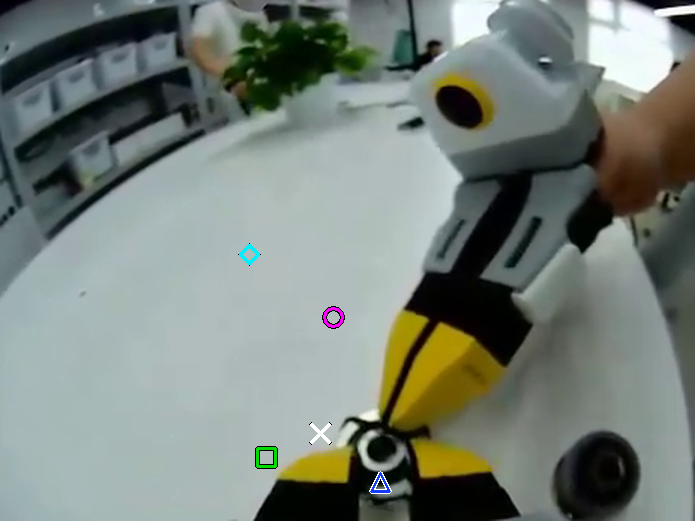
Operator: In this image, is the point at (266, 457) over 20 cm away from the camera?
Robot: nope
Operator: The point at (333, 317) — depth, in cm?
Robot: Relative to the camera, the point at (333, 317) sits at a depth of 20.5 cm.
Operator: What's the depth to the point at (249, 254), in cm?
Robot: The point at (249, 254) is at a depth of 28.8 cm.
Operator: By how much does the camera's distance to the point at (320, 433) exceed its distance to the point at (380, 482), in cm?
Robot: Along the optical axis, the point at (320, 433) is offset behind the point at (380, 482) by 3.7 cm.
